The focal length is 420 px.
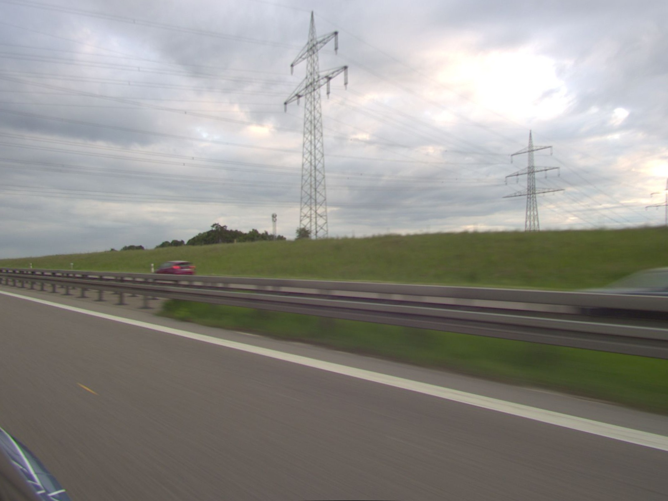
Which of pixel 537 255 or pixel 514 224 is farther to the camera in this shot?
pixel 514 224

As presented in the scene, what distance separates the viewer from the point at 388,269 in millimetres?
30482

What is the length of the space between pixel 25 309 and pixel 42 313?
1.15m

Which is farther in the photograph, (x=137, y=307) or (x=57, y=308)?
(x=137, y=307)

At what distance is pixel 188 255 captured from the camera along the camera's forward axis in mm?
57890

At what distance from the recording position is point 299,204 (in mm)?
77263

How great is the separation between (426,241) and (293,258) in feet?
43.0

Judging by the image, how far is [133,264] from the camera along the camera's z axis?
60057 mm

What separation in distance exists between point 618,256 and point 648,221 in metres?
7.75

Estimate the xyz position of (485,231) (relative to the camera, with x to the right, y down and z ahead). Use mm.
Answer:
(13075, -1540, 35272)

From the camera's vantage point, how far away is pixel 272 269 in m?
38.1

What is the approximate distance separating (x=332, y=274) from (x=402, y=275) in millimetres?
6692

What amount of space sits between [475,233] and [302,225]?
4611 centimetres

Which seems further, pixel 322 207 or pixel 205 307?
pixel 322 207

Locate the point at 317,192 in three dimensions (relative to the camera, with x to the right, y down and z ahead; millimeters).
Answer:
(-2930, -10259, 75789)

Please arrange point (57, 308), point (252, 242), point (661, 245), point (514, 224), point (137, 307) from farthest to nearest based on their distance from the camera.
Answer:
1. point (252, 242)
2. point (514, 224)
3. point (661, 245)
4. point (137, 307)
5. point (57, 308)

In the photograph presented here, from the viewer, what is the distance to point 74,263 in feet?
262

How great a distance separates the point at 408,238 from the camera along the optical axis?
129 ft

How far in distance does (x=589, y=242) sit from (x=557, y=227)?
5.31 m

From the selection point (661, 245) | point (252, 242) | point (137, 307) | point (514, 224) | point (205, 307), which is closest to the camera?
point (205, 307)

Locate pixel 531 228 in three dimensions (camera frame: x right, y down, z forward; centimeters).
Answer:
(1611, -175, 3321)

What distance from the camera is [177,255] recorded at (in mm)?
58487

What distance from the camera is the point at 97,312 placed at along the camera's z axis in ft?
39.2
